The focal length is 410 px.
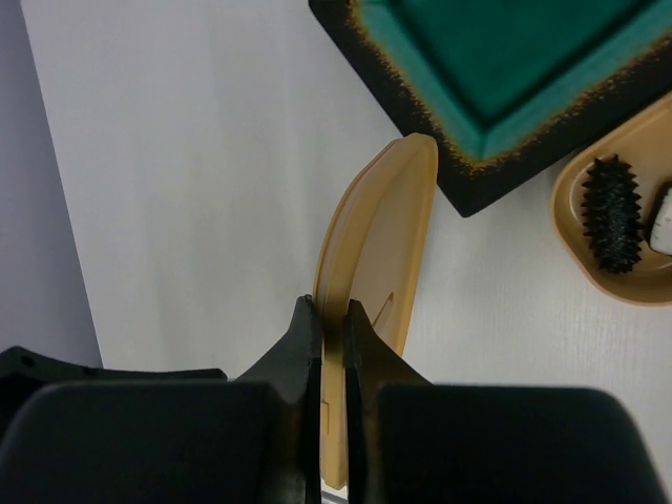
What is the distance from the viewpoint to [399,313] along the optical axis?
0.26m

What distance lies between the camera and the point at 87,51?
1.561 ft

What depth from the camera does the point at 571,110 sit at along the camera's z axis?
25.4cm

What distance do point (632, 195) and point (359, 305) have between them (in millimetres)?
210

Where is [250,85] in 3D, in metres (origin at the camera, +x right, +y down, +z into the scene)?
(-0.083, -0.158, 0.379)

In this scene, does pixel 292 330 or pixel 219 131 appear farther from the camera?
pixel 219 131

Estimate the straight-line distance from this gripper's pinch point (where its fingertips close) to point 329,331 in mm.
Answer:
16

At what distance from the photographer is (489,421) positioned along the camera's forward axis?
0.106ft

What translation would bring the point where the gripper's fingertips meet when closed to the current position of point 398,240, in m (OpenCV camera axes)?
(0.033, -0.028, 0.070)

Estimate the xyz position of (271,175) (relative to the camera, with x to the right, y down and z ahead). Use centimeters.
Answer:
(-6.5, -7.7, 39.2)

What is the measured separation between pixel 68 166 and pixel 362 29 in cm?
45.6

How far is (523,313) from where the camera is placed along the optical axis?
0.31 metres

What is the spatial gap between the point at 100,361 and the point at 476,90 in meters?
0.68

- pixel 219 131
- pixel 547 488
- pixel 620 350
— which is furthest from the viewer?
pixel 219 131

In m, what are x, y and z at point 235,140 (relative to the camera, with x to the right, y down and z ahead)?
(-0.103, -0.114, 0.402)

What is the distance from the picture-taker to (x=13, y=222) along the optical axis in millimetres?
560

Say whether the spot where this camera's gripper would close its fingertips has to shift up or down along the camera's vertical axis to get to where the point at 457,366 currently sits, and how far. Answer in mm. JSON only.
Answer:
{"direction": "down", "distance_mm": 75}

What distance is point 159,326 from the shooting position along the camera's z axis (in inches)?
21.01

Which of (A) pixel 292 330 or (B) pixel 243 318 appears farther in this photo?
(B) pixel 243 318

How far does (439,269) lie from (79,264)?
1.882ft

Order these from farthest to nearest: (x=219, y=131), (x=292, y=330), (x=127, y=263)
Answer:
1. (x=127, y=263)
2. (x=219, y=131)
3. (x=292, y=330)

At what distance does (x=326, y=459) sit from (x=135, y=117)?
0.44 metres

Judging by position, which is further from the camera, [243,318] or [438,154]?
[243,318]

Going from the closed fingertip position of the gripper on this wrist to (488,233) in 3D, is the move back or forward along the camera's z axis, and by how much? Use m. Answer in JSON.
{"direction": "forward", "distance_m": 0.161}

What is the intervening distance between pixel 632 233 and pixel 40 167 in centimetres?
70.2

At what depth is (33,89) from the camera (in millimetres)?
563

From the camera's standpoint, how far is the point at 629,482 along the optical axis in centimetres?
3.0
